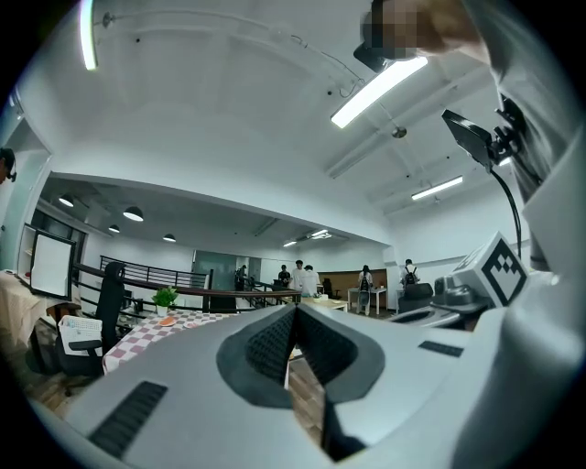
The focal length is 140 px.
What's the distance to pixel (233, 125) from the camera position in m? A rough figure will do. ~2.0 m
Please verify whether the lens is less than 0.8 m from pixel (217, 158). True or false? false
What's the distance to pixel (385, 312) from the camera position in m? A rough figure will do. ~3.5 m
